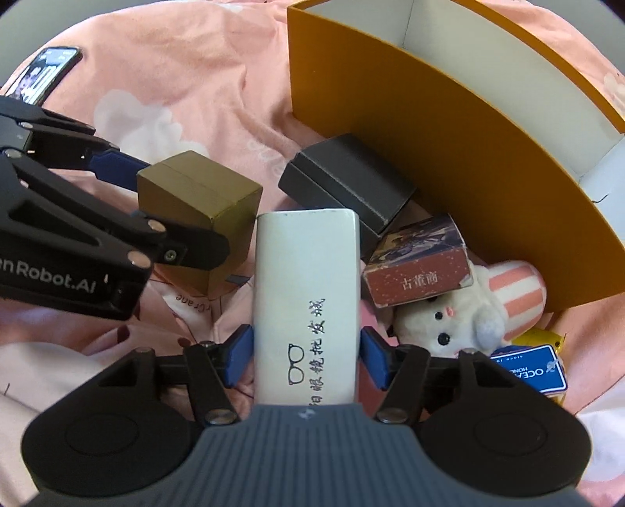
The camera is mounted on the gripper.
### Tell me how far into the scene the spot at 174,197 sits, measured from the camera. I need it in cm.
about 12.7 centimetres

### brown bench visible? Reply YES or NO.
NO

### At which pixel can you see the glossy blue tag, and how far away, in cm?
531,374, 10.8 centimetres

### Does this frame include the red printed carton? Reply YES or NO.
YES

